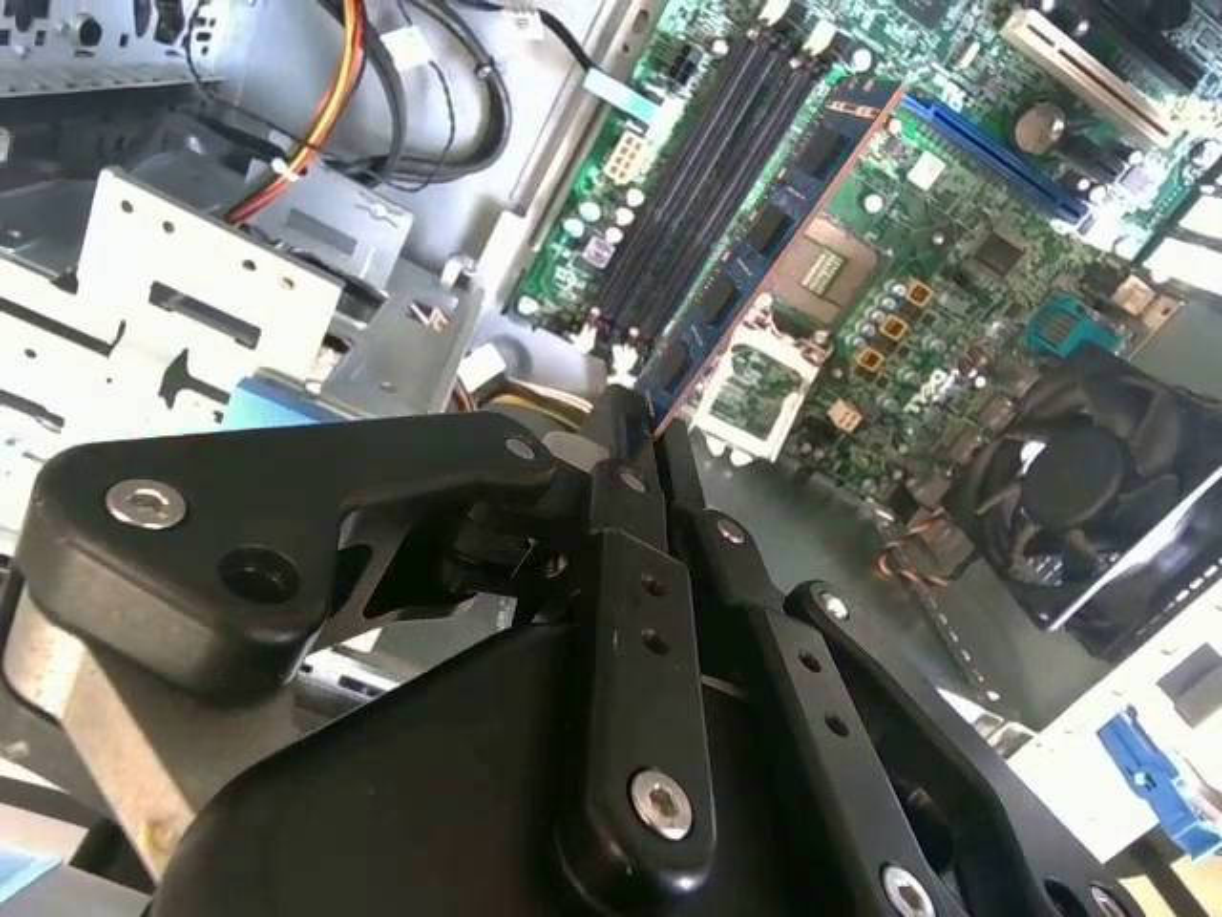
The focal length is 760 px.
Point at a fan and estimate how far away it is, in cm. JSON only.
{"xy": [1104, 449], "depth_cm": 28.4}
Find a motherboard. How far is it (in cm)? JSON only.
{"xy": [860, 214], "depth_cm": 33.4}
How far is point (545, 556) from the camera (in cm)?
10.9
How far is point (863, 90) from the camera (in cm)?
13.9
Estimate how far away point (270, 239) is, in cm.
28.7
